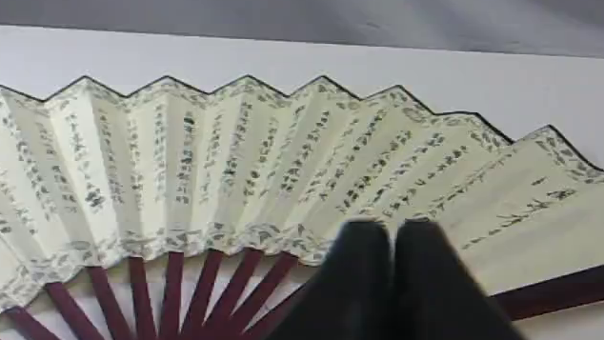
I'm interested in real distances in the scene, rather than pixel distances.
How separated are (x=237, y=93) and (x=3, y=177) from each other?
0.546ft

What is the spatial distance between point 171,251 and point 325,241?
79mm

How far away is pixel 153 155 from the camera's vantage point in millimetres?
533

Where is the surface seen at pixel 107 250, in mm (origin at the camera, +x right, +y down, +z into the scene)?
(-97, 40, 451)

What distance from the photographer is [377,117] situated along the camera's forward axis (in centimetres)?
58.2

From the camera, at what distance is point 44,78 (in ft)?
2.04

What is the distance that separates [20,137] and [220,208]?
0.14 m

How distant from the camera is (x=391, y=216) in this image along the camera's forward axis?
0.48 meters

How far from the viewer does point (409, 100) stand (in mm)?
604

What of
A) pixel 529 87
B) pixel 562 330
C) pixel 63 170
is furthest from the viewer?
pixel 529 87

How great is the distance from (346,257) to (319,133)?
1.509 ft

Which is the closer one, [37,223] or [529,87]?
[37,223]

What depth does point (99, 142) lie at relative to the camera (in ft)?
1.78

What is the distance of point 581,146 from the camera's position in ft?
1.86

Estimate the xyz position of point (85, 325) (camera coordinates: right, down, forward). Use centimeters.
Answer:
(-9.5, 6.8, 40.2)

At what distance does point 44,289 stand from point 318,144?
0.638ft

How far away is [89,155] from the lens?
531 millimetres

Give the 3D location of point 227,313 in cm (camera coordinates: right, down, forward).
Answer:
(-3.4, 6.6, 40.7)

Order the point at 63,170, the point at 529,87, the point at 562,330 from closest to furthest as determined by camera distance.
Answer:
the point at 562,330 < the point at 63,170 < the point at 529,87

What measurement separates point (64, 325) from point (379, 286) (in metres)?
0.33

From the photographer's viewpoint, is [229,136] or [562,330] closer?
[562,330]

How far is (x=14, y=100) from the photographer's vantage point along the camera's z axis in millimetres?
585

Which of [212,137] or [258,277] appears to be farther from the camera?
[212,137]
